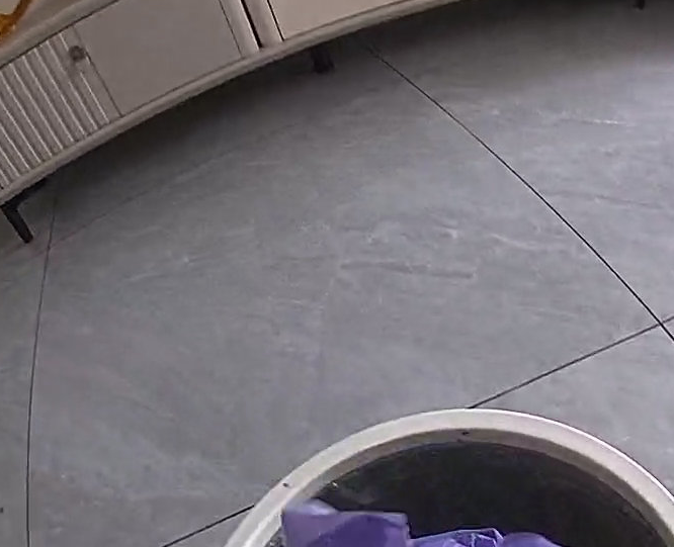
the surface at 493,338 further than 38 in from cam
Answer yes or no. No.
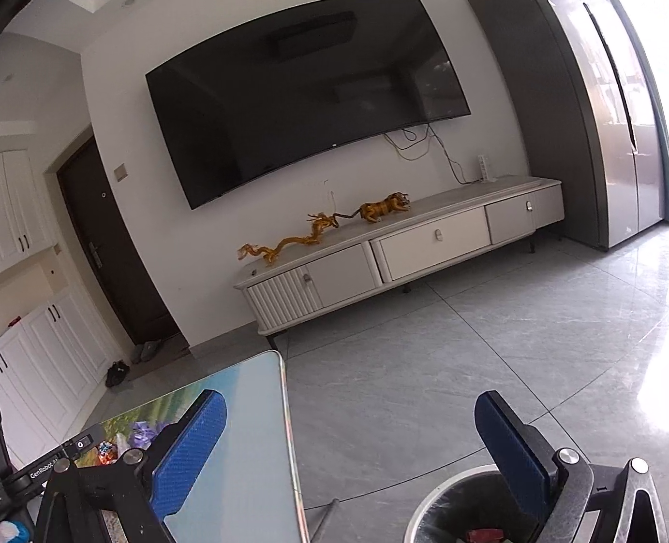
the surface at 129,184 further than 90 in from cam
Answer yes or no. No.
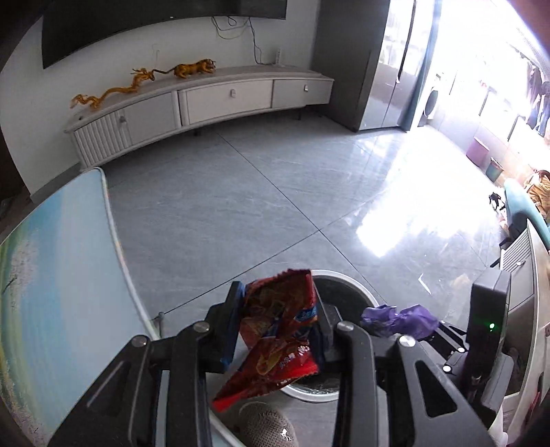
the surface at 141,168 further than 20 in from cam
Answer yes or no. Yes.
